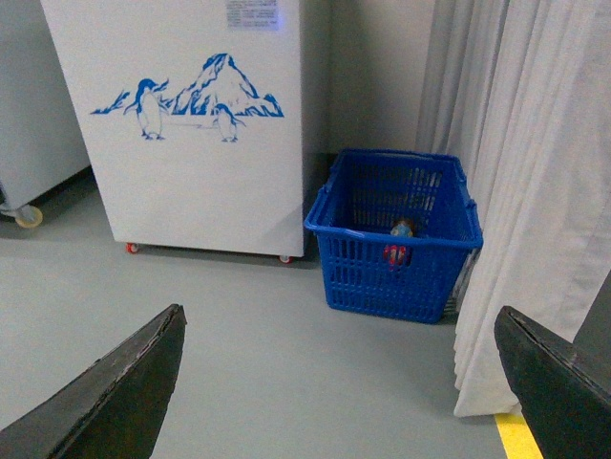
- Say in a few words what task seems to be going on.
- Possibly approaching a crate to pick something up
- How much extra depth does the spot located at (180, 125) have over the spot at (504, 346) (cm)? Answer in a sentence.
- The front-to-back separation from the spot at (504, 346) back to the spot located at (180, 125) is 71.2 cm.
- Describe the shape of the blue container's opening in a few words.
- Roughly rectangular
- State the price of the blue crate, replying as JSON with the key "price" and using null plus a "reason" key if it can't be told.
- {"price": null, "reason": "The photo doesn't show what the crate costs."}
